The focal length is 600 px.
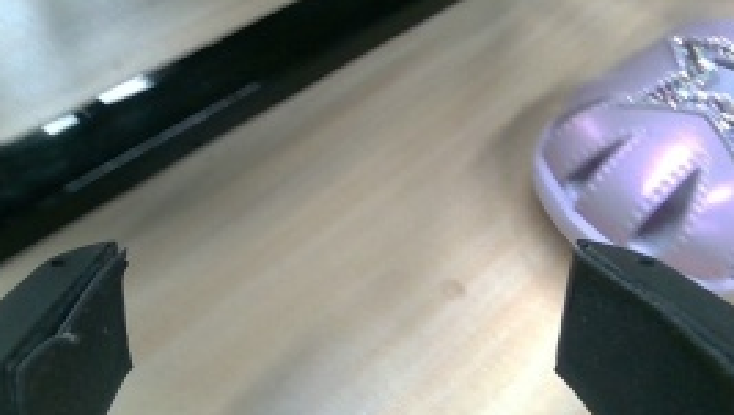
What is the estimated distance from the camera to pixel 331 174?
0.613ft

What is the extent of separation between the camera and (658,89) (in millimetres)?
165

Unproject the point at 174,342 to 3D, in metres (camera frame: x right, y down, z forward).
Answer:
(-0.050, 0.035, 0.147)

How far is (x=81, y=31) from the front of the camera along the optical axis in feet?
0.689

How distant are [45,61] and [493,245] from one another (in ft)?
0.534

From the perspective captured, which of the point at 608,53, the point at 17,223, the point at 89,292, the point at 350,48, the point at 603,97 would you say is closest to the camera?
the point at 89,292

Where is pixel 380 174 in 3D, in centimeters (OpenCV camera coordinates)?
(0.4, -1.0, 19.0)

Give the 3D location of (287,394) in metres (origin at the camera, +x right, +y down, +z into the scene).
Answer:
(-0.020, 0.046, 0.144)

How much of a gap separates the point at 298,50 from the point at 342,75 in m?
0.019

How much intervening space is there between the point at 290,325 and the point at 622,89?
0.355 feet

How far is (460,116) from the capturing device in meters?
0.209

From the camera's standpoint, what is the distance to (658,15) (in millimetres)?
259

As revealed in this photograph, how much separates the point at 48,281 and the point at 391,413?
0.095 metres

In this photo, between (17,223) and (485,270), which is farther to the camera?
(485,270)

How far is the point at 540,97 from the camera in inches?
8.66

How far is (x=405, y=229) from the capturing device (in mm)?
178

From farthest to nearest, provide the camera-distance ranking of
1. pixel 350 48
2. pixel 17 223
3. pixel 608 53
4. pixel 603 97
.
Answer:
pixel 608 53
pixel 350 48
pixel 603 97
pixel 17 223

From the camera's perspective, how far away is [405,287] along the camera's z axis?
0.167 meters

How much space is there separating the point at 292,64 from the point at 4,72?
0.328ft

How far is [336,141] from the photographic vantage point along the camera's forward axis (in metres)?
0.195

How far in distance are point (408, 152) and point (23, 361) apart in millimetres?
150

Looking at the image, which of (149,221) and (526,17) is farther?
(526,17)
